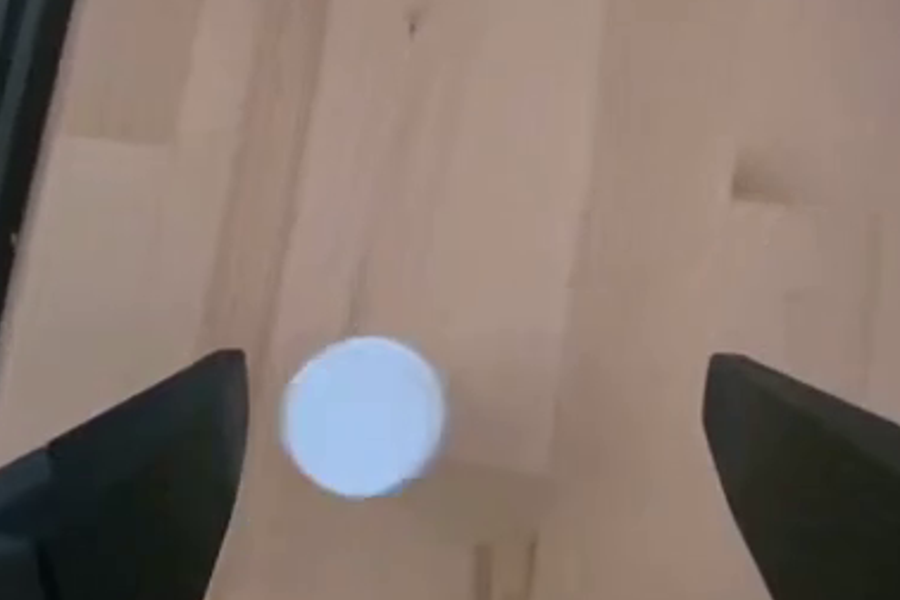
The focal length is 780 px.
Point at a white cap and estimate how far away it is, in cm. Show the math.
Position in the image: (363, 405)
Edges: (308, 474), (423, 360)
Size in the image = √((423 - 308)² + (474 - 360)²) = 162 px
Physical size ≈ 3.8 cm
Distance = focal length · physical size / size in the image = 780 · 3.8 / 162 = 18.3 cm
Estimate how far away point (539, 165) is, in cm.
26.0
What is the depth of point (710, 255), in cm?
25.1
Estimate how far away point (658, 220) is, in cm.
25.4
